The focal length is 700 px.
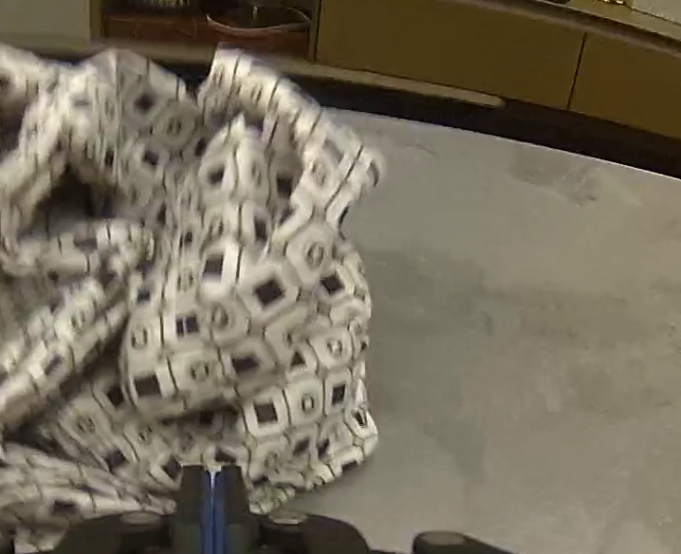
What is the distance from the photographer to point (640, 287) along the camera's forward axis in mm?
379

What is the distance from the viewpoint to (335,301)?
23.1 centimetres

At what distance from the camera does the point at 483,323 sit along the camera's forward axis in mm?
327

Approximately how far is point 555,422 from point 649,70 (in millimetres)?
1468

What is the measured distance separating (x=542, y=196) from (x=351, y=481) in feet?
0.871

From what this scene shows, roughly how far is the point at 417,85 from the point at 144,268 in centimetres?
145.3

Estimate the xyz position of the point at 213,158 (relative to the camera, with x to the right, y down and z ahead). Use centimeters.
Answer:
(-3.3, -3.1, 18.4)

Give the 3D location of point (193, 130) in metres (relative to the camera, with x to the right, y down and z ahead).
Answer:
(-0.045, -0.046, 0.216)

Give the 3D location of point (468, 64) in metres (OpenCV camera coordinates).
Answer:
(0.295, -0.470, 1.524)

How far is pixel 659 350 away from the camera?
334 mm

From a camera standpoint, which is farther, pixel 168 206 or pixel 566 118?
pixel 566 118

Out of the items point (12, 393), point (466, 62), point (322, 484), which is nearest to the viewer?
point (12, 393)

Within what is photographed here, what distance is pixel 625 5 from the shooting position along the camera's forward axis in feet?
5.266

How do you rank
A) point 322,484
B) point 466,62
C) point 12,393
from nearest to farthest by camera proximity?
point 12,393 → point 322,484 → point 466,62

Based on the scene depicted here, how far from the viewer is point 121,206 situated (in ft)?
0.665

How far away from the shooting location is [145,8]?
63.01 inches

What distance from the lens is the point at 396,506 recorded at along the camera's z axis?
24.2cm

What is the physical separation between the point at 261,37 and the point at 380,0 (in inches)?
11.64

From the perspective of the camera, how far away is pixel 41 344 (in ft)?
0.588

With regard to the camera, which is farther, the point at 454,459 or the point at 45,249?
the point at 454,459

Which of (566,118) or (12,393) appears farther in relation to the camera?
(566,118)

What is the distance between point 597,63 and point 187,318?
1.548 m

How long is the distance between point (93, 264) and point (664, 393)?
0.260 meters
